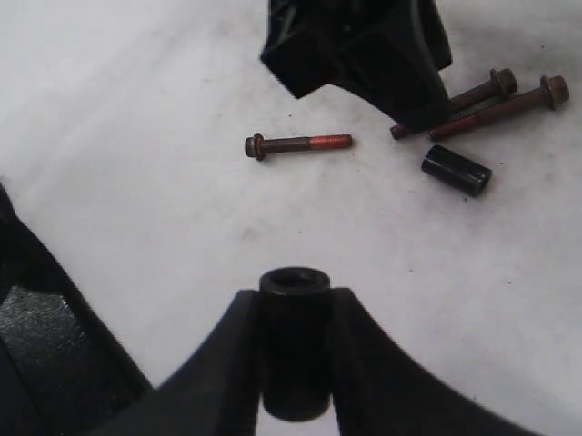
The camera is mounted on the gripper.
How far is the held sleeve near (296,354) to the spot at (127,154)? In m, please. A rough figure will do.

0.31

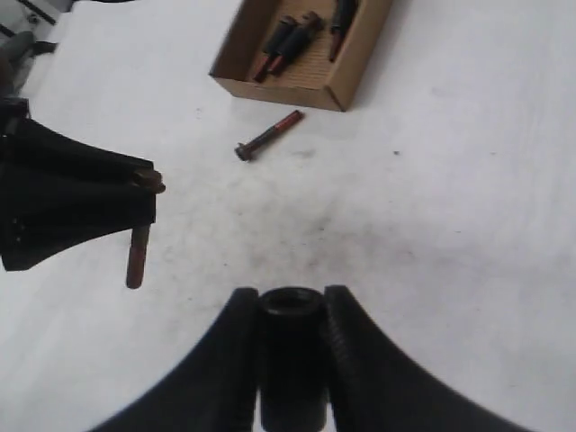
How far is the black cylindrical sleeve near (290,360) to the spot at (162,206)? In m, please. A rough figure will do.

0.39

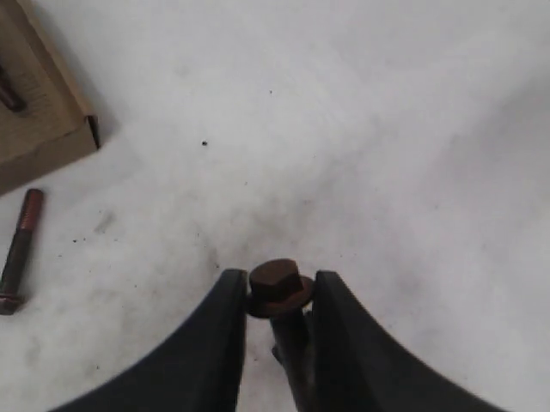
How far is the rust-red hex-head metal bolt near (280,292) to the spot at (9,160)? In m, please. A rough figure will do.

0.18

